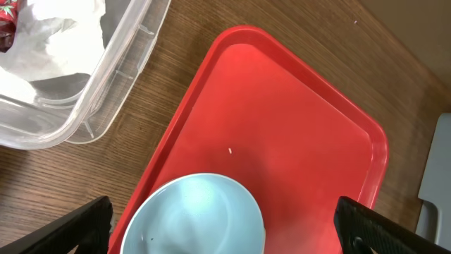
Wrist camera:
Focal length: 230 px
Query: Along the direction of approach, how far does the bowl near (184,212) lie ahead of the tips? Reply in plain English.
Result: Close to 3.7in.
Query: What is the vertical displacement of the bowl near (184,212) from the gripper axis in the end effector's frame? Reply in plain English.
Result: The bowl near (184,212) is 4.0in down.
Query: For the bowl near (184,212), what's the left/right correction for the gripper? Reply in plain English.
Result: Roughly 1.6in left.
